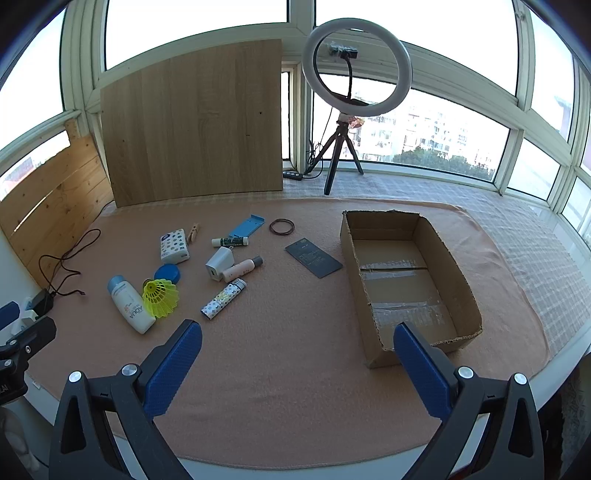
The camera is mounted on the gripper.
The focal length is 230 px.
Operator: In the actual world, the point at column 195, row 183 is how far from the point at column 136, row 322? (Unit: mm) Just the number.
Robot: 415
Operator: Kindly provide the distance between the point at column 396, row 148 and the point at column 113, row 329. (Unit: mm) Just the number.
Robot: 915
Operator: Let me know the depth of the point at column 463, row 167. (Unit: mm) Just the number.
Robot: 694
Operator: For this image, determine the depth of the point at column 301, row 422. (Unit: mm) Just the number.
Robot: 214
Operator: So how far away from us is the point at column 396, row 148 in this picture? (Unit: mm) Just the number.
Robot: 671
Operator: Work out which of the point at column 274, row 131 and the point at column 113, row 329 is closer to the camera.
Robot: point at column 113, row 329
